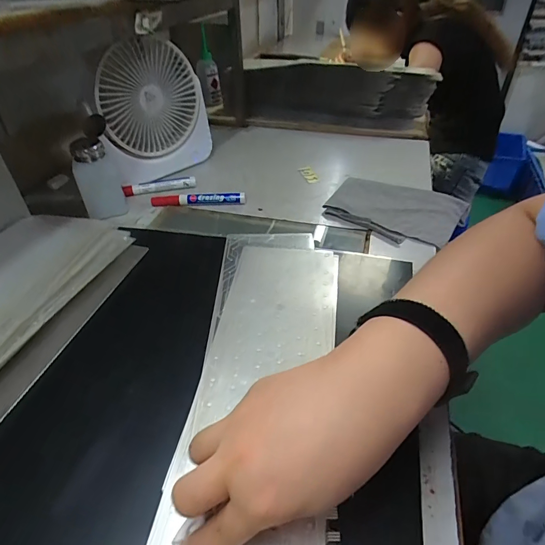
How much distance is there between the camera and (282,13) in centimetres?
140.1

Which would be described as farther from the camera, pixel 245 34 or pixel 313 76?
pixel 245 34

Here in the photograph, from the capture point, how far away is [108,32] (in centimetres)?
37.9

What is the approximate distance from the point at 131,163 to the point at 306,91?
16.70 inches

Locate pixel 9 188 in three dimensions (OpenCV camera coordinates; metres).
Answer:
(-0.326, -0.104, 0.456)

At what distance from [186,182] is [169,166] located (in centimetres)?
5.8

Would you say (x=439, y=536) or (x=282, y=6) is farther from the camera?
(x=282, y=6)

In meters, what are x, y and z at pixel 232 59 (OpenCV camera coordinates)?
(-0.081, -0.429, 0.741)

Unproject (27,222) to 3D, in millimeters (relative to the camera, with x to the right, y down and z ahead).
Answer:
(-312, -64, 467)

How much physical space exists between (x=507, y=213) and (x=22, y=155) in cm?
74.1

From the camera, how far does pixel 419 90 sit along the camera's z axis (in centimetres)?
77.8

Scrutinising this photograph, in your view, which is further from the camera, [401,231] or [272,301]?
[401,231]

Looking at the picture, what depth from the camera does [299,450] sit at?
18.1 cm

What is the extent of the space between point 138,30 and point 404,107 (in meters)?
0.59

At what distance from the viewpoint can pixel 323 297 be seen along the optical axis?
15.32 inches

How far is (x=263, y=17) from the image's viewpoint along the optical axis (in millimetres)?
1330

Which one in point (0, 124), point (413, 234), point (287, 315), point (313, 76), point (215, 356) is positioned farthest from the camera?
point (313, 76)

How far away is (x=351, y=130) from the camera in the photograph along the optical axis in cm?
80.7

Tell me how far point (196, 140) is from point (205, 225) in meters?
0.23

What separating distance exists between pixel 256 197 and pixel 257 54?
1010mm

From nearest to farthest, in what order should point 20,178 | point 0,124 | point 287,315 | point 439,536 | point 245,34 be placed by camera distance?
point 439,536 → point 287,315 → point 0,124 → point 20,178 → point 245,34

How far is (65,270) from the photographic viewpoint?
39.0cm

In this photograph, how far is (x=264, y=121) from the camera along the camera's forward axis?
0.84 m
